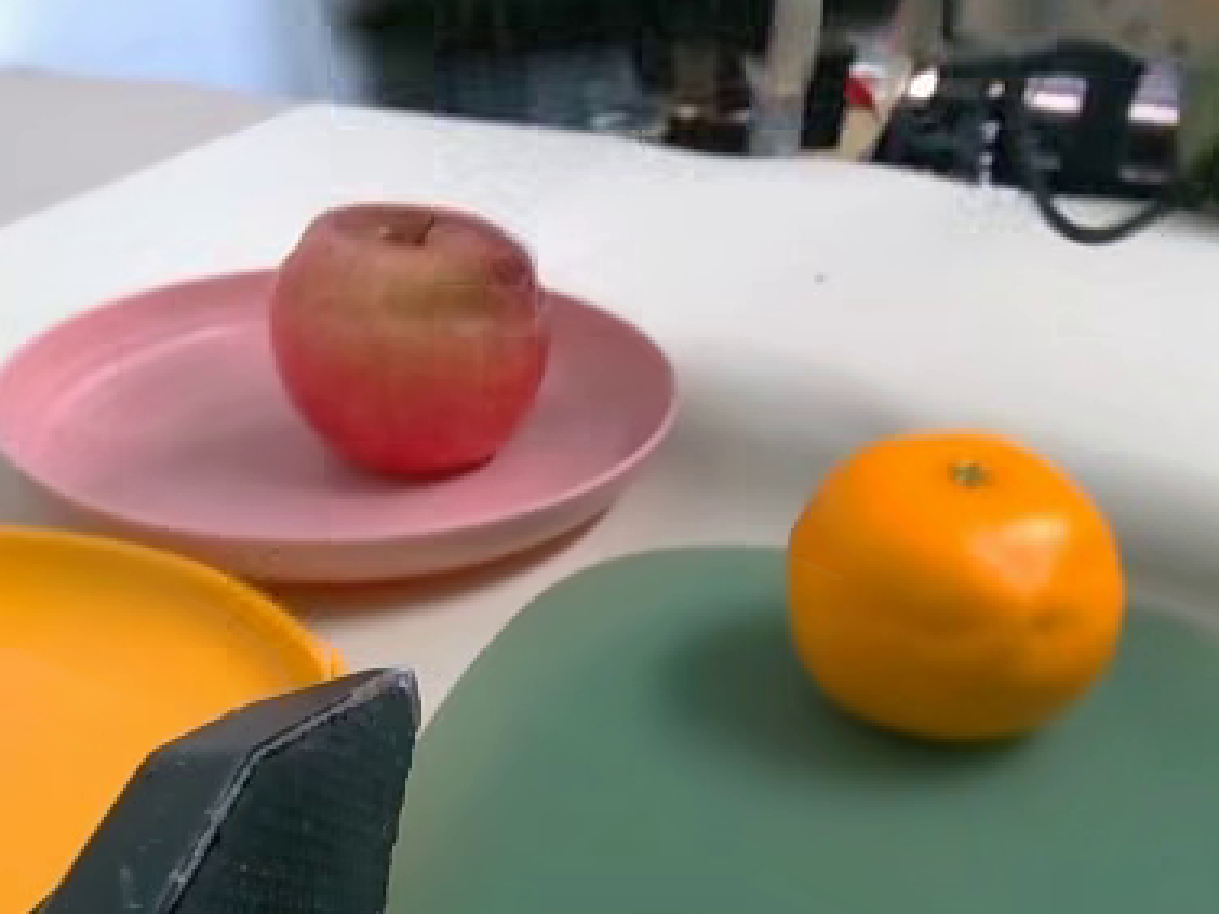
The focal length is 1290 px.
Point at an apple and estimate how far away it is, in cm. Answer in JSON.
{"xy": [410, 345], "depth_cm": 33.1}
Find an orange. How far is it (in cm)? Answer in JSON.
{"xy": [958, 588], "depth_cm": 26.5}
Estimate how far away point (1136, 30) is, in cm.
30.4
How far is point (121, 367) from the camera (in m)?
0.415
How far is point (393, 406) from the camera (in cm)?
34.0
